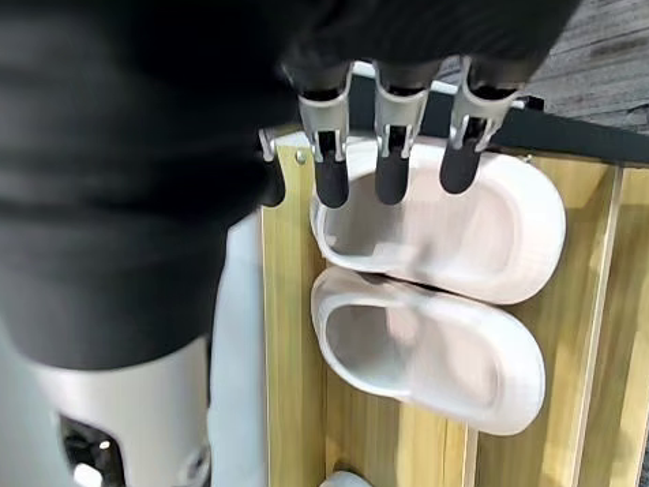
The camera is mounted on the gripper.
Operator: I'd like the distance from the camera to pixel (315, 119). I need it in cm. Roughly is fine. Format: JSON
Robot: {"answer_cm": 13}
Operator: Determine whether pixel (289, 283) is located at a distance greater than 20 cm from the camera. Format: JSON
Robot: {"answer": true}
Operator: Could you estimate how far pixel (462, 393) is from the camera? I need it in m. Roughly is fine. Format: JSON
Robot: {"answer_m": 0.28}
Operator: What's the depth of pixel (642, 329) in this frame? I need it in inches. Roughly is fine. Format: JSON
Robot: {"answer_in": 21}
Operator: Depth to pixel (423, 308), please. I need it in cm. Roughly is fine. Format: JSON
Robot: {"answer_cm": 30}
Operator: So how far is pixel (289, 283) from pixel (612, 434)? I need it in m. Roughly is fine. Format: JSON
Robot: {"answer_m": 0.47}
